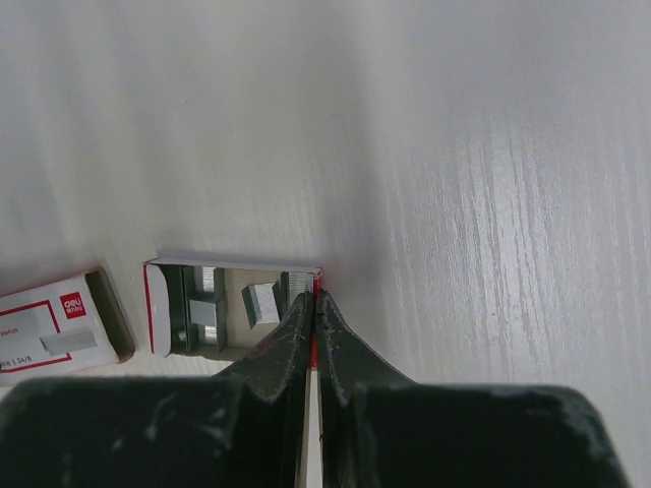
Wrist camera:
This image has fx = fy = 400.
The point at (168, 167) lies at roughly 15.0cm from the camera.
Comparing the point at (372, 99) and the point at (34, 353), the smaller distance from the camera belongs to the point at (372, 99).
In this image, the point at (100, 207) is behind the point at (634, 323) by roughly 2.4cm.
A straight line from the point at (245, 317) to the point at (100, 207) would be 7.4cm long.
